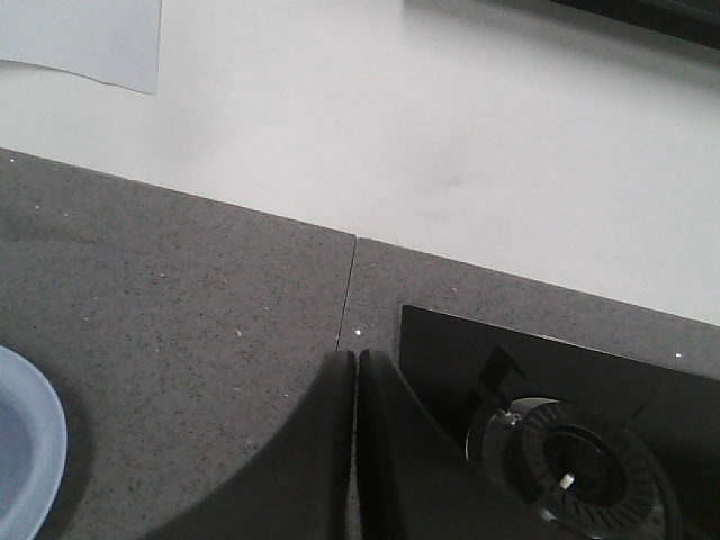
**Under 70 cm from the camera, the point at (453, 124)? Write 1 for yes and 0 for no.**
1

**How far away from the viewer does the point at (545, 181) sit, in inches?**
23.0

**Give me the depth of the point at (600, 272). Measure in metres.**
0.648

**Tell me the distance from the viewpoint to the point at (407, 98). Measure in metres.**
0.545

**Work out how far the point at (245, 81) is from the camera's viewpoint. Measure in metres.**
0.552

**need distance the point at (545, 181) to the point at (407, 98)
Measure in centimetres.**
17.0

